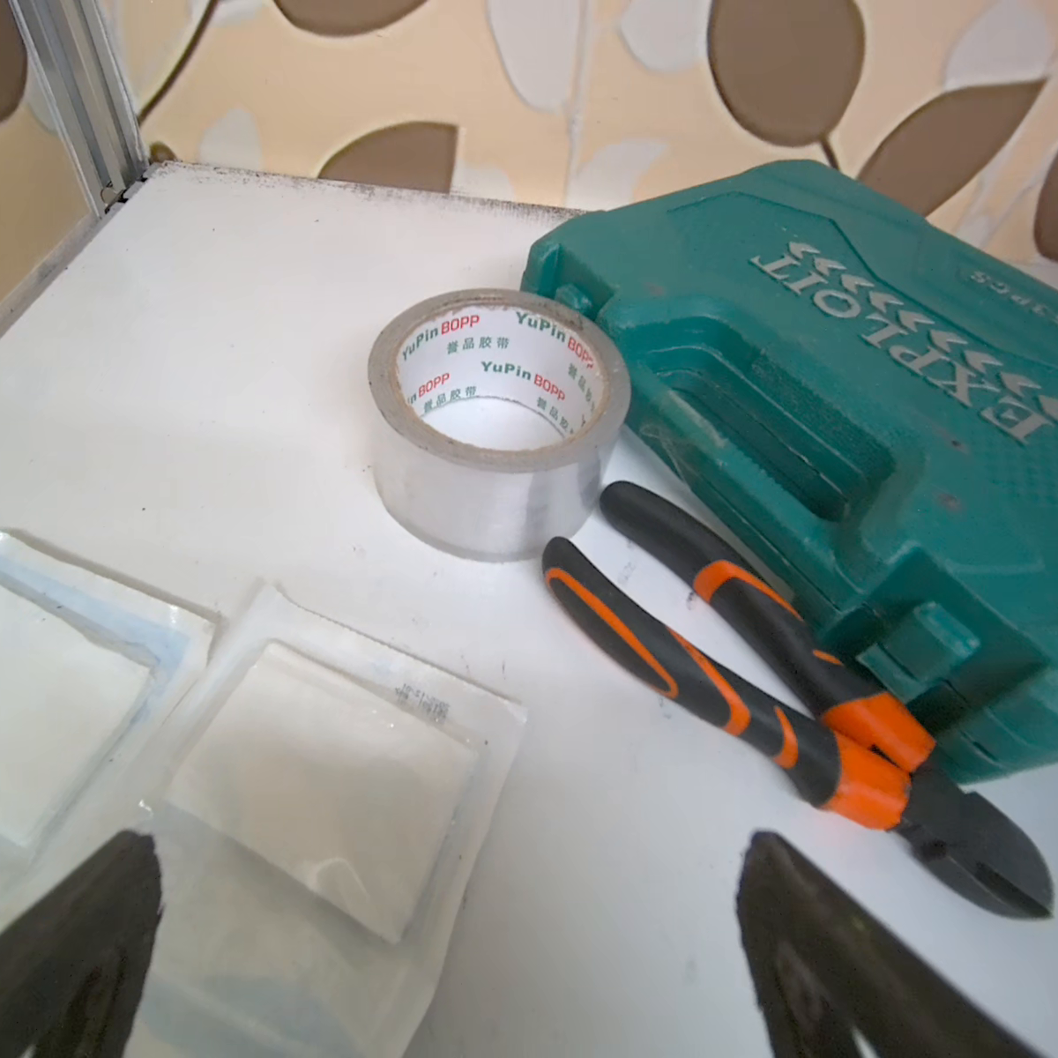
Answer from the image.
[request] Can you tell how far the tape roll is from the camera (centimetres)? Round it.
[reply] 26 cm.
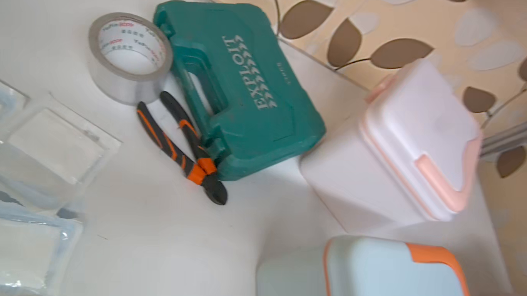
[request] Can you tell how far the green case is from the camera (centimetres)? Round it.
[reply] 34 cm.
